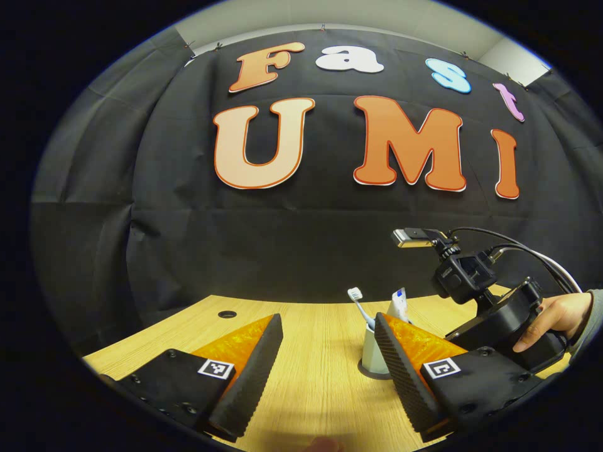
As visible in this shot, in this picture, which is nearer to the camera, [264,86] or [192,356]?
[192,356]

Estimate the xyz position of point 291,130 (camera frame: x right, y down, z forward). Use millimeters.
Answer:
(-38, -313, 524)

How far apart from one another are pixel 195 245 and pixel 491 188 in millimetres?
1086

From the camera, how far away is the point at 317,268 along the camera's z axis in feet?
1.99

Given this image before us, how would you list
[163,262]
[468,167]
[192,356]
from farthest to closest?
[163,262]
[468,167]
[192,356]

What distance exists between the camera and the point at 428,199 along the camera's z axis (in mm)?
514

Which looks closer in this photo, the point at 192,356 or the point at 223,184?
the point at 192,356

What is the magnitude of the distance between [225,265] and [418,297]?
0.70 m

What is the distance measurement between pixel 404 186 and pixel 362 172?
0.440 feet

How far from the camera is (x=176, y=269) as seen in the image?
641 mm

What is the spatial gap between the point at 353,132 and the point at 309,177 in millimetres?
198

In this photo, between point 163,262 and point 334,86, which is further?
point 163,262

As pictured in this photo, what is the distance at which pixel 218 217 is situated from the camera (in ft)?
2.01

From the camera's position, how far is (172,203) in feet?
1.96

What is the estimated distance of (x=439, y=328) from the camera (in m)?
0.37

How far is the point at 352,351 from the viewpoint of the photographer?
1.157ft

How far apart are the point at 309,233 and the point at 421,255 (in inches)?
14.45

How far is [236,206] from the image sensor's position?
596 millimetres

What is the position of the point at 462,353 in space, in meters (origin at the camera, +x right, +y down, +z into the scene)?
(0.078, 0.073, 0.055)

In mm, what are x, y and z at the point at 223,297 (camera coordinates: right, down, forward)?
(-302, 302, 677)

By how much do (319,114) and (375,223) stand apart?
0.41 meters

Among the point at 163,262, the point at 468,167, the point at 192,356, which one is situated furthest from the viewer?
the point at 163,262

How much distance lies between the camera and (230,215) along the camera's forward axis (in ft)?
1.99
